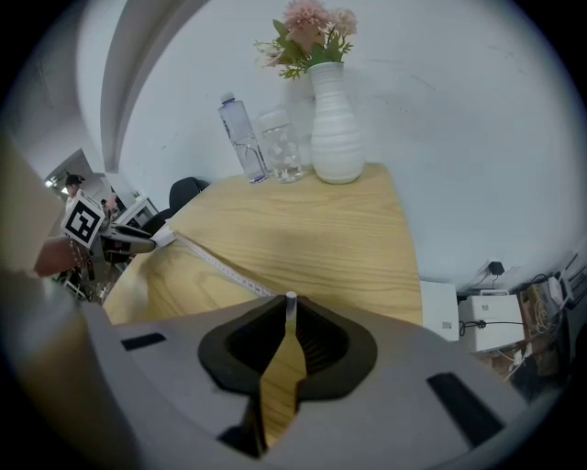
[request] Please report the distance between the lens and the point at (315, 222). Report lengths in millimeters.
[reply] ~192 millimetres.
[request] Please report the distance between the lens and the tape located at (221, 268). Report lengths in millimeters.
[reply] ~169 millimetres.
[request] So which is further, the point at (344, 239) or the point at (241, 189)?
[reply] The point at (241, 189).
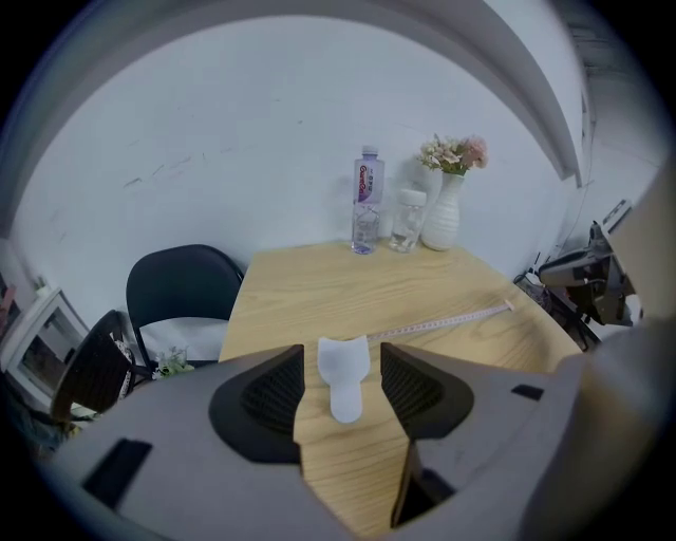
[request] Please report the distance between the lens and the case located at (343, 369). Report lengths in millimeters.
[reply] ~157 millimetres.
[request] Please report the distance between the lens and the point at (326, 391). Report lengths in millimeters.
[reply] ~142 millimetres.
[request] So which is further, the point at (484, 286) or the point at (474, 340)?
[reply] The point at (484, 286).
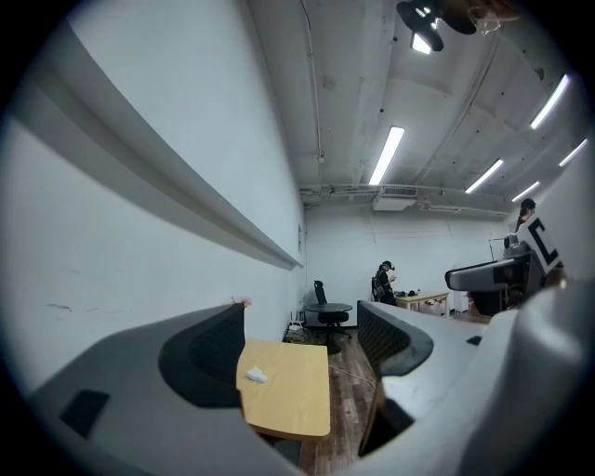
[request] Please report the distance between the lens and the point at (329, 205). Report lengths in millimeters.
[reply] ~3855 millimetres.
[request] Please report the distance between the lens and the point at (246, 128). Report lengths in millimeters.
[reply] ~742 millimetres.
[request] So which is further, the point at (260, 360) or the point at (170, 212)?
[reply] The point at (260, 360).
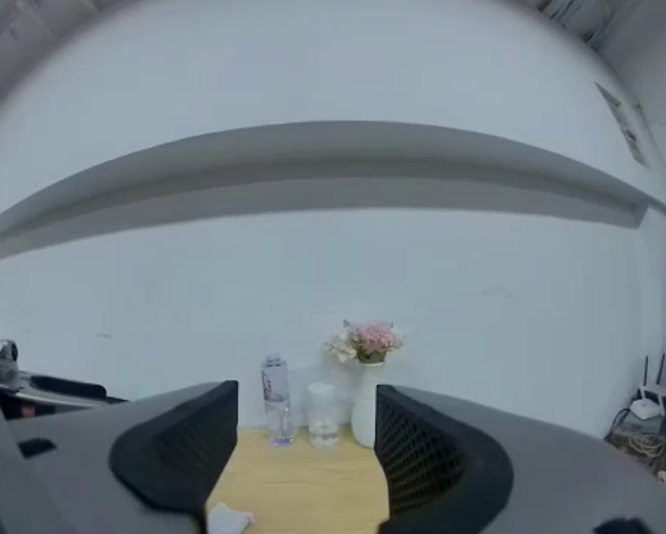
[request] Please report the distance between the lens and the point at (226, 95). Report lengths in millimeters.
[reply] ~472 millimetres.
[request] Please report the distance between the lens and the point at (131, 386). Report lengths in millimeters.
[reply] ~494 millimetres.
[request] So which is further, the point at (473, 441) or the point at (273, 210)?
[reply] The point at (273, 210).
